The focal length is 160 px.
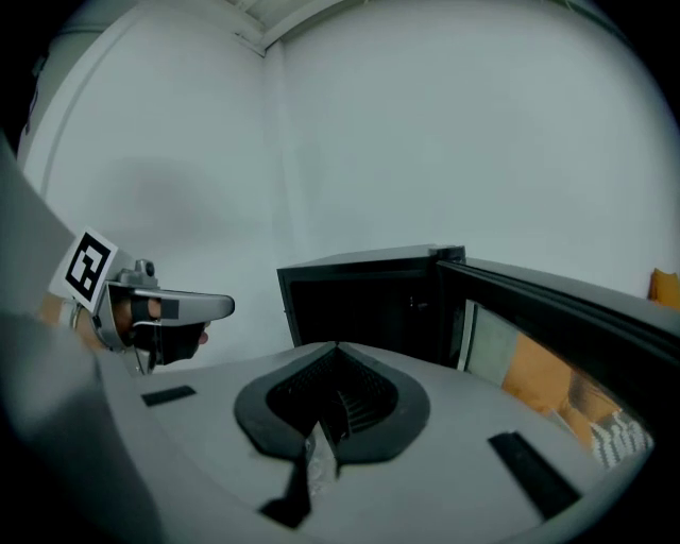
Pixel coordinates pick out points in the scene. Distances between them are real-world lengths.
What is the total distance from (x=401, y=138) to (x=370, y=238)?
0.40 metres

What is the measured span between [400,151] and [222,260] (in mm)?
792

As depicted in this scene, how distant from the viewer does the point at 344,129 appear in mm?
556

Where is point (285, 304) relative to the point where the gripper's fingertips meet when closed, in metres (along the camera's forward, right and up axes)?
(0.282, -0.130, -0.044)

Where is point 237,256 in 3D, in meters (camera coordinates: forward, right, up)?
(0.611, -0.431, 0.040)

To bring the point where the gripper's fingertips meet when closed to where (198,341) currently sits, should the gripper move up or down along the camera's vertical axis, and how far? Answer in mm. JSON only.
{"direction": "down", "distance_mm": 37}

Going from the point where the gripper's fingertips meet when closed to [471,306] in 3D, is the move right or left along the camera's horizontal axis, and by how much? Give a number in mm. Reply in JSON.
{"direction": "right", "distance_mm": 162}

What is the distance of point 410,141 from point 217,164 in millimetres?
774

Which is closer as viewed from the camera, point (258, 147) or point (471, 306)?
point (471, 306)

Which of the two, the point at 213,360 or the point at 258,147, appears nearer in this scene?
the point at 213,360

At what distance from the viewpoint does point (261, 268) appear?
0.71 metres

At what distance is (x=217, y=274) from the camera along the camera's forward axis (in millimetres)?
528

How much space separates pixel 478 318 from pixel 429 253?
12.2cm

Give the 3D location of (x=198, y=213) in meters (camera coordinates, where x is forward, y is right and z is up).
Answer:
(0.462, -0.521, 0.196)

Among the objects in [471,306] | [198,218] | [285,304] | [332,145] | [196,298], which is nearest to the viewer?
[196,298]

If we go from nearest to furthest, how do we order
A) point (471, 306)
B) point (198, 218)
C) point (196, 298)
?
point (196, 298)
point (471, 306)
point (198, 218)

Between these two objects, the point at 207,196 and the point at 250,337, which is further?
the point at 250,337

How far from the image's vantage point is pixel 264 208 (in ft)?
2.42

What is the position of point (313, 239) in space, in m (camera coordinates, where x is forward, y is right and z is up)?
(0.728, -0.118, 0.123)

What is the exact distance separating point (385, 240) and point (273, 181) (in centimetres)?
61.1

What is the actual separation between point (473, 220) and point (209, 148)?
104.7 cm

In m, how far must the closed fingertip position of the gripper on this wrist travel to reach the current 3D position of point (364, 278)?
0.19

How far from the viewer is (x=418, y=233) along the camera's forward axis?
527 mm

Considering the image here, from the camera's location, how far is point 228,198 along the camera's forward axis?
1.891 feet

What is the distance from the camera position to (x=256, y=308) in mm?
664

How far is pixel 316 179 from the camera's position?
26.14 inches

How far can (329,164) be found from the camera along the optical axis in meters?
0.62
